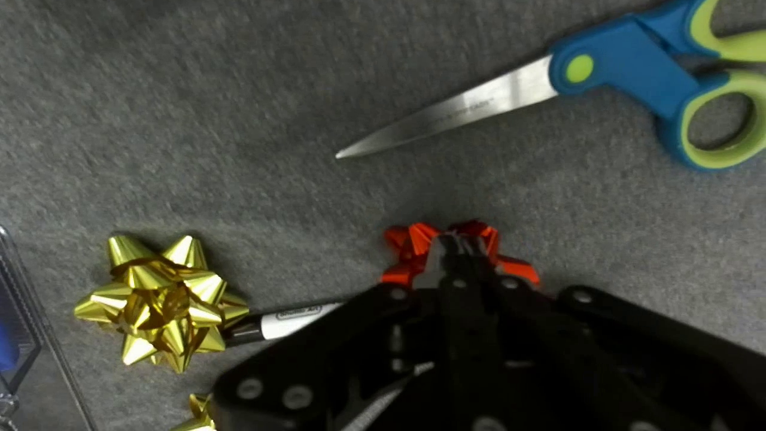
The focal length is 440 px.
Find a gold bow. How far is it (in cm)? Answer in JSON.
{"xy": [166, 304], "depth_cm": 19.3}
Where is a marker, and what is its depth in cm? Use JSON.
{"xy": [261, 327], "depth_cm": 22.4}
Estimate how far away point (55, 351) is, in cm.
23.3
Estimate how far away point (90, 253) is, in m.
0.199
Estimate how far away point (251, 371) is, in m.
0.089
